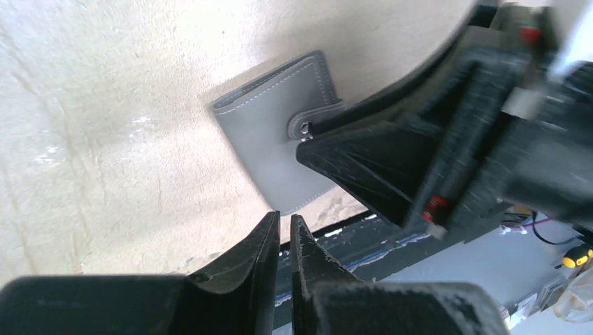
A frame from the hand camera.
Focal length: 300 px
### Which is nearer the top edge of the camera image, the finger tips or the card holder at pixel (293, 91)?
The card holder at pixel (293, 91).

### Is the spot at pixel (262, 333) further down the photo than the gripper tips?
Yes.

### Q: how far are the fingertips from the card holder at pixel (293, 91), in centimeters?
About 9.1 centimeters.

